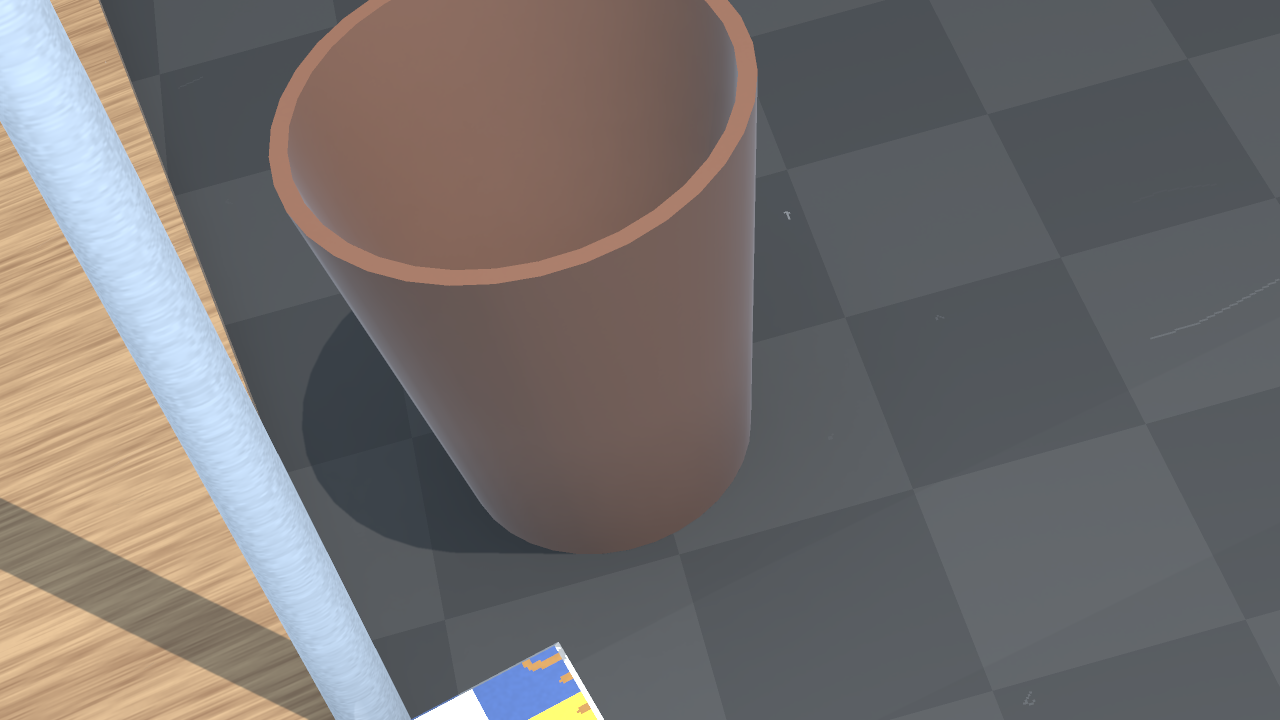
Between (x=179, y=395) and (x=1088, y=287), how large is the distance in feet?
0.608

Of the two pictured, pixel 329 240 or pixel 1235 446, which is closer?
pixel 329 240

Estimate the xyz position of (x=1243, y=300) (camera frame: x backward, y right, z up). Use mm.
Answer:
(-365, 111, 11)

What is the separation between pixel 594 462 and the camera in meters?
0.325

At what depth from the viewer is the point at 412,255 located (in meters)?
0.348

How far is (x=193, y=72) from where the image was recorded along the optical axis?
459 millimetres

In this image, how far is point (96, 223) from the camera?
0.234 m

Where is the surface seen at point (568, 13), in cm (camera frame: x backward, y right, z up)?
(-33.5, -1.2, 5.9)

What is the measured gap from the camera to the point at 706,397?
32.7 centimetres

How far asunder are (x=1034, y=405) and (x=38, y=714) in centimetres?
18.4

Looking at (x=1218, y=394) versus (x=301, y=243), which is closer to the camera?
(x=1218, y=394)

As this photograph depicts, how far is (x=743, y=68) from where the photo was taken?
11.87 inches

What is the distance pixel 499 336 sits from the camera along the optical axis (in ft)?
0.961

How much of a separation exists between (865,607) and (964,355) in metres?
0.057

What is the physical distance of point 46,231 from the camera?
42.3 cm

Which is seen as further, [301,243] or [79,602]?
[301,243]

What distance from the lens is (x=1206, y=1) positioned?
41.8cm

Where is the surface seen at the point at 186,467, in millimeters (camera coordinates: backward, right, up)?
(-374, -85, -20)

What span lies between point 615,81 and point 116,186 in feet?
0.415

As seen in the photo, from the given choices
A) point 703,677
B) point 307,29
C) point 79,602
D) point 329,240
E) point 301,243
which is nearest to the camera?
point 329,240

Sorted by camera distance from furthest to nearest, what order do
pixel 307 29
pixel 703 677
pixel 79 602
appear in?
1. pixel 307 29
2. pixel 79 602
3. pixel 703 677

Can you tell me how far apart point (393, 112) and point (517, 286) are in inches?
2.65

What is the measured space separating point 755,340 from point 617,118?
5.6 centimetres
